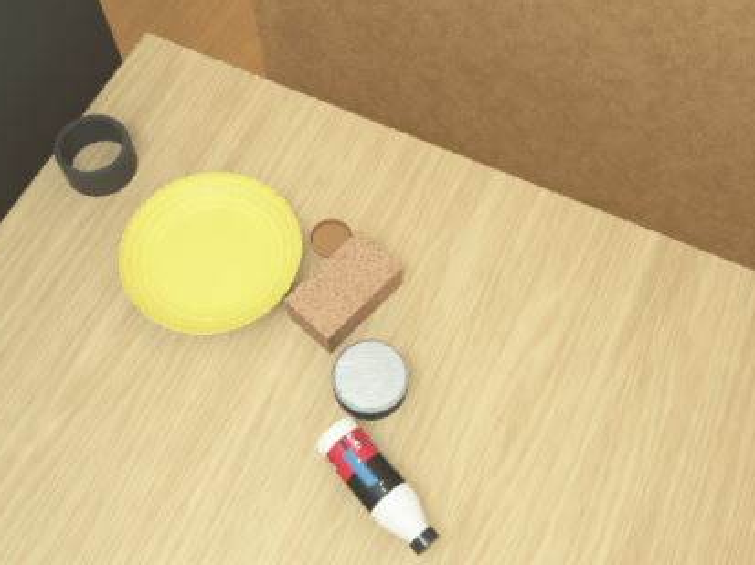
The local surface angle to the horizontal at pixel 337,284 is 0°.
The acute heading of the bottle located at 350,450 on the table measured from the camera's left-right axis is 50°.
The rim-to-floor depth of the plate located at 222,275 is 2cm.
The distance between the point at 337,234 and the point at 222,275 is 15cm.
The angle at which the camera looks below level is 64°.
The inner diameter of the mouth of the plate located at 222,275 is 21cm.
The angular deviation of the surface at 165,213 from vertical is 67°.
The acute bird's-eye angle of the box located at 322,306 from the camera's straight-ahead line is 45°.
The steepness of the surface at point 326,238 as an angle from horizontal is 1°.
